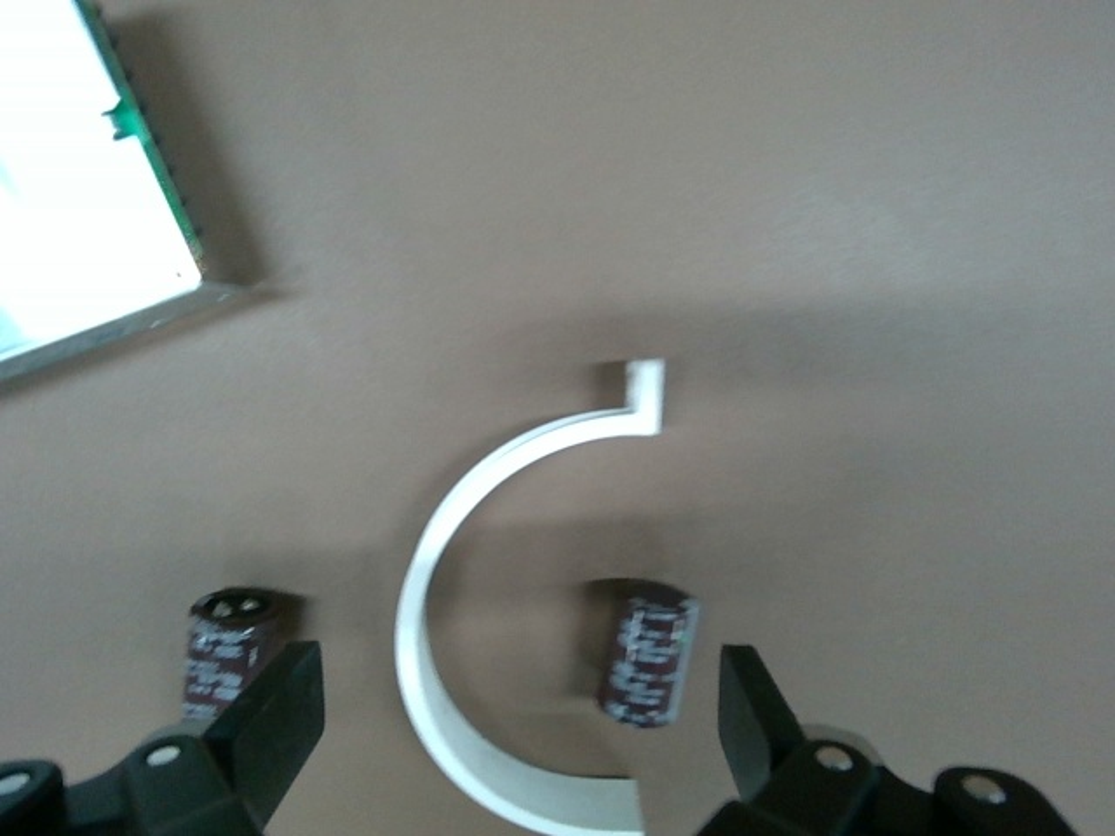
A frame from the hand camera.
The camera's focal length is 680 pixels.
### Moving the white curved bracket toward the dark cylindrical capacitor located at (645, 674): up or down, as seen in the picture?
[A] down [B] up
B

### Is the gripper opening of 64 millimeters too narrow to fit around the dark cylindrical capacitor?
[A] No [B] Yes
A

